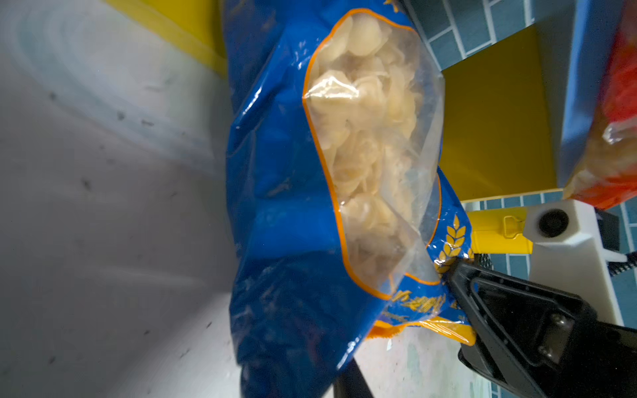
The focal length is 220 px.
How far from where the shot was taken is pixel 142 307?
0.091 m

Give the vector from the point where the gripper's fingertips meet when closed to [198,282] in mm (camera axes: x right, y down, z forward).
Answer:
(-52, -22, 11)

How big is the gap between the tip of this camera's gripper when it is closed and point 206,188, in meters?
0.083

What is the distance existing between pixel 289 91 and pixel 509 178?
11.93 inches

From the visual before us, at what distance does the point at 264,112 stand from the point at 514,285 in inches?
6.42

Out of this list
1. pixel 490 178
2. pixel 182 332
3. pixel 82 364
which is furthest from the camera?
pixel 490 178

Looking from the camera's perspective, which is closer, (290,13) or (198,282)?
(290,13)

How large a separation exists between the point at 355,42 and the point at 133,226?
0.118m

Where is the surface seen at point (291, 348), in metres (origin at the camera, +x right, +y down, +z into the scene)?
(-0.005, 0.037, 0.067)

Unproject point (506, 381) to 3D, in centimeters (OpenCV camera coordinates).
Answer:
(10.8, 8.4, 12.2)

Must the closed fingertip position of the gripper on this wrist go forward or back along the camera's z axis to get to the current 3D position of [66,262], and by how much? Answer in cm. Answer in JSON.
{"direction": "back", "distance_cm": 1.7}

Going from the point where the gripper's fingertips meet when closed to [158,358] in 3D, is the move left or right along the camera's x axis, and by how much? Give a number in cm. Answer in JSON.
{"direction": "left", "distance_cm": 6.2}

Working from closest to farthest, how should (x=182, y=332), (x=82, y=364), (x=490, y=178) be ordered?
(x=82, y=364) < (x=182, y=332) < (x=490, y=178)

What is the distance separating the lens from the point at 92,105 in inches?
3.34

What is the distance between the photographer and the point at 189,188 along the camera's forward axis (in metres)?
0.106

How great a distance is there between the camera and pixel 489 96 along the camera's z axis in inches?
11.46

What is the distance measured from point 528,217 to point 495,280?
0.082 meters

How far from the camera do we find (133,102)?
0.306 ft

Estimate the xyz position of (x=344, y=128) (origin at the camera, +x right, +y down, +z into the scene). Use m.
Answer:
(0.014, -0.033, 0.090)

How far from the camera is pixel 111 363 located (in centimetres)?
8.3

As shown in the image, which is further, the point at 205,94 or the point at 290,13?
the point at 205,94

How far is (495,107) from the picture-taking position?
0.285 meters

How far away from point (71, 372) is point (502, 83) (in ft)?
1.425

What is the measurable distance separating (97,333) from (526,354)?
0.666 feet

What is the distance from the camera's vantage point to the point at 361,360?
0.620 feet

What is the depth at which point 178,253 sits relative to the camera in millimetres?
101

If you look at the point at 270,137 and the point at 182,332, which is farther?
the point at 182,332
